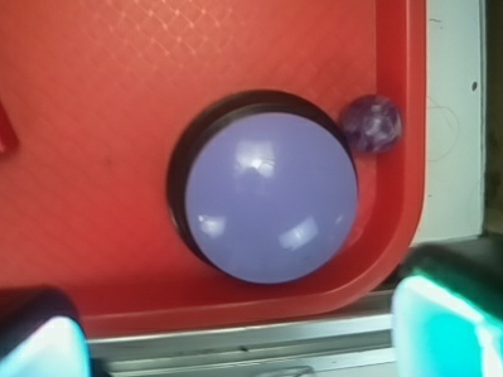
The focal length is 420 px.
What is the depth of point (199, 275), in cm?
19.8
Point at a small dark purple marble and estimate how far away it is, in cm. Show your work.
Pixel: (372, 122)
Edges: (359, 97), (385, 150)
Span in pixels = sqrt((385 - 359)^2 + (150 - 97)^2) = 59 px
Real span ≈ 2.5 cm
Depth = focal length * real span / span in pixels = 420 * 2.5 / 59 = 17.8 cm
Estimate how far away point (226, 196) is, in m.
0.158
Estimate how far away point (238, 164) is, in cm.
15.7
